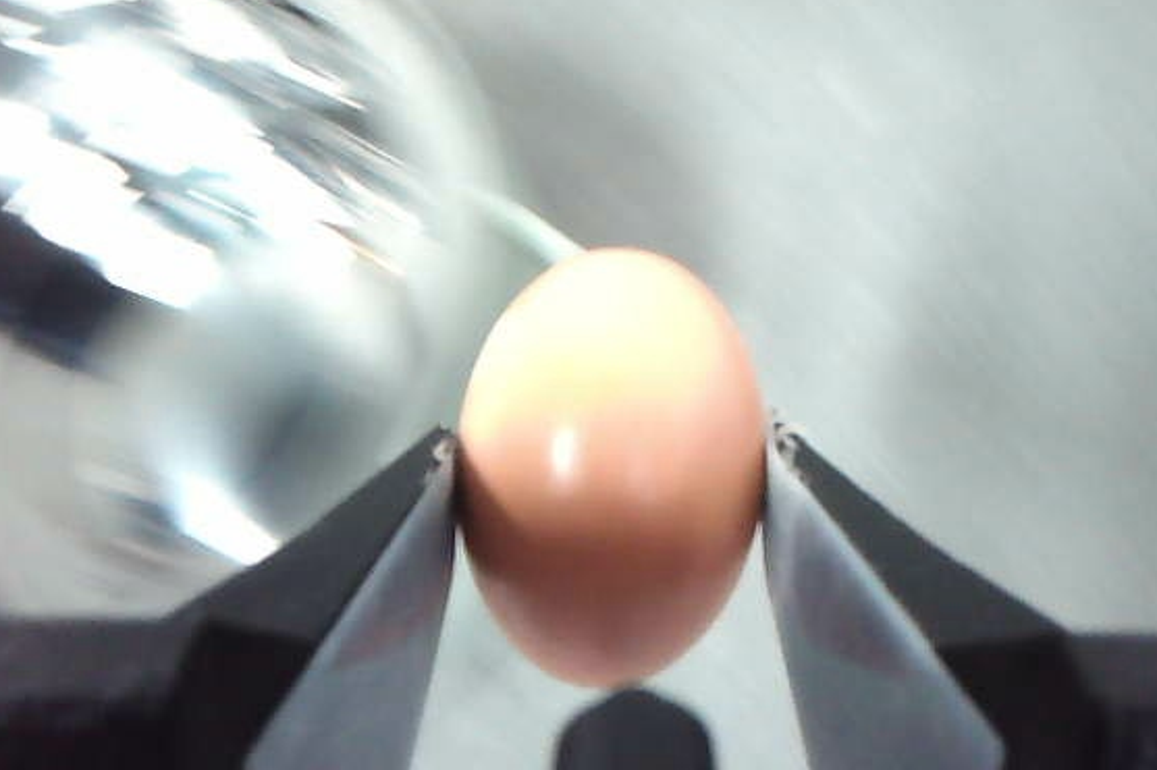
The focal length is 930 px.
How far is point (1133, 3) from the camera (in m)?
0.379
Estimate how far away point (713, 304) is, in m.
0.131
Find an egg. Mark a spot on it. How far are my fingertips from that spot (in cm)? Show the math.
Where the fingertips would meet: at (622, 449), depth ≈ 13.4 cm
Egg: at (613, 407), depth ≈ 11.0 cm
Ahead = object depth - fingertip depth = 11.0 - 13.4 = -2.4 cm
Right of the fingertips ≈ -0.1 cm
Down from the fingertips ≈ -1.0 cm
Straight-line distance = sqrt(ahead^2 + right^2 + down^2) = sqrt((-2.4)^2 + (-0.1)^2 + (-1.0)^2) = 2.6 cm
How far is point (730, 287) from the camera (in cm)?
35.5
